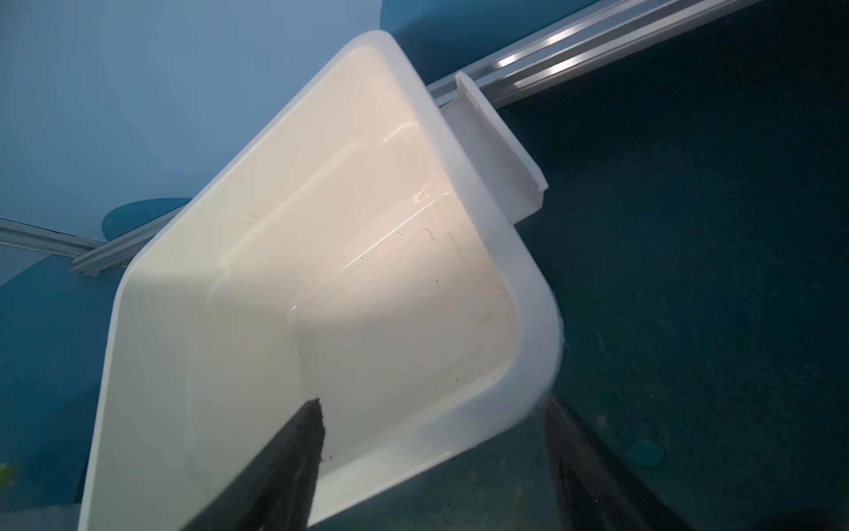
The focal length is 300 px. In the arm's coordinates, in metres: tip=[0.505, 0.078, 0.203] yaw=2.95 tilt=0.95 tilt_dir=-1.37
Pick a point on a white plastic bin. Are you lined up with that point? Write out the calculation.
White plastic bin: at (343, 277)
Spot straight below the gripper: (443, 406)
Offset right in the picture ≈ -0.204 m
Offset up in the picture ≈ 0.111 m
Picture right, in the arm's axes = (cos(yaw), sin(yaw)) = (cos(2.95), sin(2.95)) = (-0.982, 0.190)
Picture up, in the arm's axes = (-sin(yaw), cos(yaw)) = (-0.190, -0.982)
Move = offset right × picture right + offset up × picture up = -0.204 × (-0.982, 0.190) + 0.111 × (-0.190, -0.982) = (0.179, -0.148) m
Target = tip + move = (0.505, 0.078) + (0.179, -0.148) = (0.684, -0.070) m
Distance to move = √(0.179² + (-0.148)²) = 0.232 m
Lined up (within 0.02 m)? 0.232 ≥ 0.02, so no
